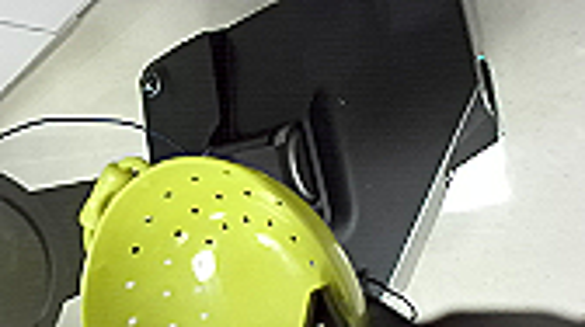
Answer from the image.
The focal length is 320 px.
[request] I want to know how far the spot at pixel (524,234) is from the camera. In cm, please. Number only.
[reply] 64
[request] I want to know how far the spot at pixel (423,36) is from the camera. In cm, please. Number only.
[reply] 41
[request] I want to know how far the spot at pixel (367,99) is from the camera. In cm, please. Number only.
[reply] 44
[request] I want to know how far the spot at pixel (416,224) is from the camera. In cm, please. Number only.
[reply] 41
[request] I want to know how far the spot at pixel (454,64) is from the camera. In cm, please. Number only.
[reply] 40
